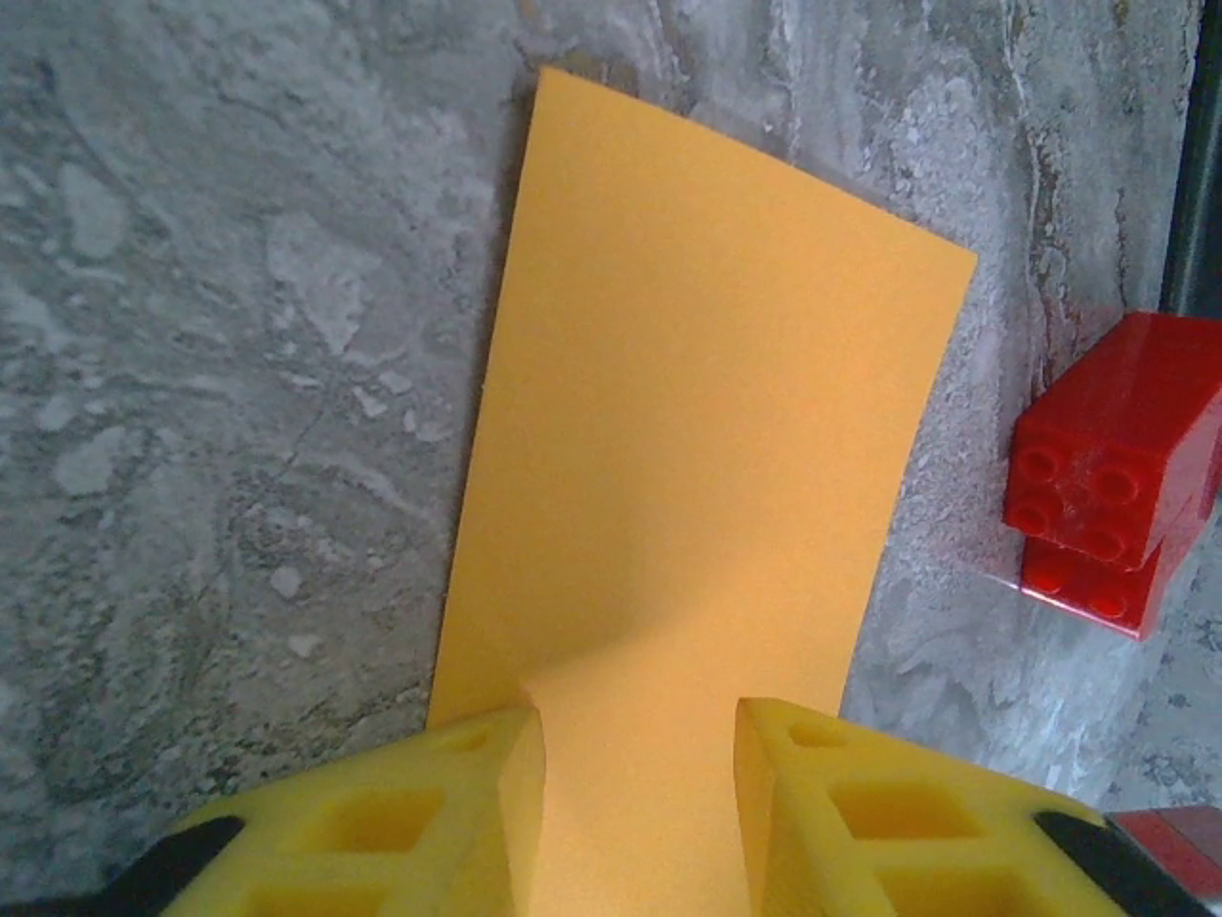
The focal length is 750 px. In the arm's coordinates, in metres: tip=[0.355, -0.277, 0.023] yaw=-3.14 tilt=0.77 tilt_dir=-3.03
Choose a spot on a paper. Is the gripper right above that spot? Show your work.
Paper: pixel (718, 339)
Going straight down, the gripper lands at: (592, 712)
Gap right in the picture ≈ 0.020 m
Gap up in the picture ≈ 0.046 m
Picture right, in the arm's axes = (cos(yaw), sin(yaw)) = (cos(-3.14), sin(-3.14)) = (-1.000, -0.002)
Picture up, in the arm's axes = (-sin(yaw), cos(yaw)) = (0.002, -1.000)
Move = gap right · picture right + gap up · picture up = 0.020 · (-1.000, -0.002) + 0.046 · (0.002, -1.000) = (-0.020, -0.046) m
Goal = tip + move = (0.355, -0.277) + (-0.020, -0.046) = (0.335, -0.323) m
Distance to move = √((-0.020)² + (-0.046)²) = 0.050 m
Lined up (within 0.02 m)? 0.050 ≥ 0.02, so no
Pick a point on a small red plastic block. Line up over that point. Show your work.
Small red plastic block: pixel (1114, 449)
Going straight down, the gripper lands at: (592, 712)
Gap right in the picture ≈ 0.133 m
Gap up in the picture ≈ 0.008 m
Picture right, in the arm's axes = (cos(yaw), sin(yaw)) = (cos(-3.14), sin(-3.14)) = (-1.000, -0.002)
Picture up, in the arm's axes = (-sin(yaw), cos(yaw)) = (0.002, -1.000)
Move = gap right · picture right + gap up · picture up = 0.133 · (-1.000, -0.002) + 0.008 · (0.002, -1.000) = (-0.133, -0.008) m
Goal = tip + move = (0.355, -0.277) + (-0.133, -0.008) = (0.222, -0.285) m
Distance to move = √((-0.133)² + (-0.008)²) = 0.133 m
Lined up before the move (within 0.02 m)? 0.133 ≥ 0.02, so no
